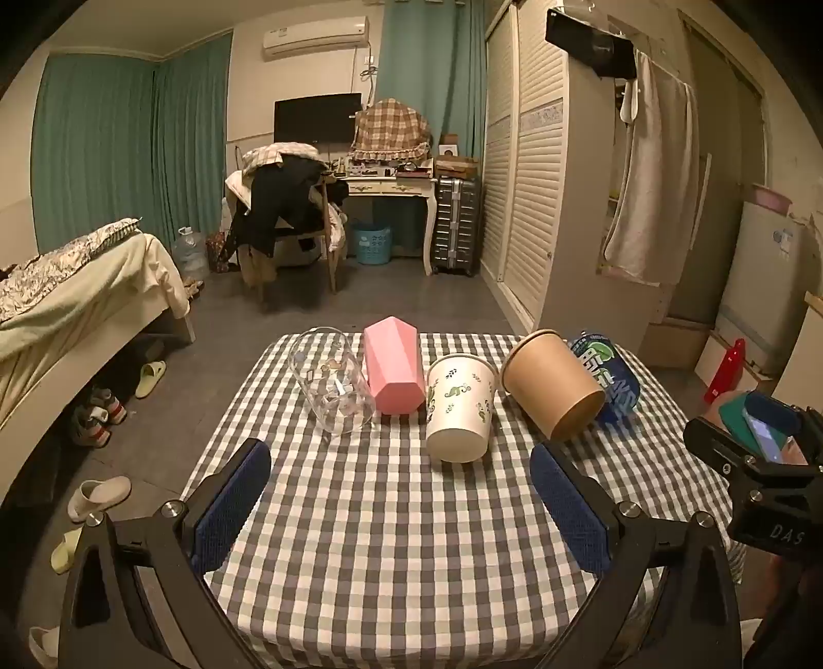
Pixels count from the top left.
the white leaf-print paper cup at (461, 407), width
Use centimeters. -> 6.0 cm, roughly.
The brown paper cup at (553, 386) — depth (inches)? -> 10.5 in or so.
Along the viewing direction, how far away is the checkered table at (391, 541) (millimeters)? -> It's roughly 205 mm from the lens.
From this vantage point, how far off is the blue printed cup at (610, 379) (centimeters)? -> Somewhere near 27.9 cm.
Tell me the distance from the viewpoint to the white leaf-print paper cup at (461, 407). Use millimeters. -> The camera is 255 mm from the white leaf-print paper cup at (461, 407).
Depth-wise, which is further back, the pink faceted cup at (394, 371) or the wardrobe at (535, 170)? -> I think the wardrobe.
